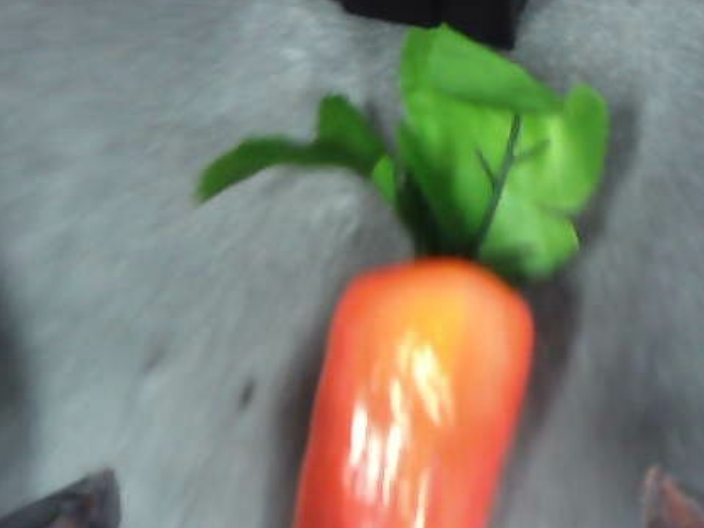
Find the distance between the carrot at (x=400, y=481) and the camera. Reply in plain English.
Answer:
It's about 5.2 in away.
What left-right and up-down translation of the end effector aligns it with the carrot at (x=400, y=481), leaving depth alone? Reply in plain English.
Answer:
Translate 0.1 in right and 0.1 in up.
